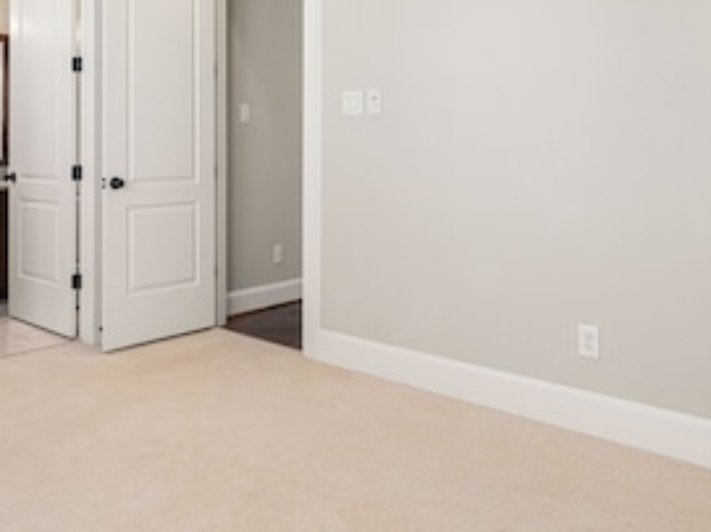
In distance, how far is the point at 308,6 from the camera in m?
3.55

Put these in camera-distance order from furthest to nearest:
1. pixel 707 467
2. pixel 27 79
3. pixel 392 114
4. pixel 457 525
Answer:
pixel 27 79
pixel 392 114
pixel 707 467
pixel 457 525

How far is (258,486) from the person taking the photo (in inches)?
94.0

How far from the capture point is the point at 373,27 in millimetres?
3350

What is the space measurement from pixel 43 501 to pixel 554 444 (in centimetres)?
181

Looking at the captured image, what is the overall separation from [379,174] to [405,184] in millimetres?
157

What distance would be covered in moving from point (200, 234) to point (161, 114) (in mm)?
756

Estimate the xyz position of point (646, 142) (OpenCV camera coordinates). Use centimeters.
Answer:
(103, -46, 269)

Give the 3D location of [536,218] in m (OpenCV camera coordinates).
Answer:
(0.71, -0.21, 2.98)

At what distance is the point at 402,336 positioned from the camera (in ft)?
11.4

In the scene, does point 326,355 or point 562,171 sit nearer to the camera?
point 562,171

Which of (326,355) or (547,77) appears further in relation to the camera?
(326,355)

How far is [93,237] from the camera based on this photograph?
3726mm

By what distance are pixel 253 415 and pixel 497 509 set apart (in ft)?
3.49

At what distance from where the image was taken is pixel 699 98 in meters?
2.57

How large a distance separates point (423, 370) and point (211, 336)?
4.48 ft

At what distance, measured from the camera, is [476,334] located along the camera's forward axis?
3217mm

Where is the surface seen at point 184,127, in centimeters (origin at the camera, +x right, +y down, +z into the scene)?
(-101, -82, 399)

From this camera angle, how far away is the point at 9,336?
157 inches

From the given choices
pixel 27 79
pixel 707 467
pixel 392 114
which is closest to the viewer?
pixel 707 467

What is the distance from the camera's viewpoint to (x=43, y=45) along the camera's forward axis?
12.7 ft

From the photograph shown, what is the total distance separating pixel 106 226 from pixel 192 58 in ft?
3.65

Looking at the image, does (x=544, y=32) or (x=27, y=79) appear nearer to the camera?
(x=544, y=32)
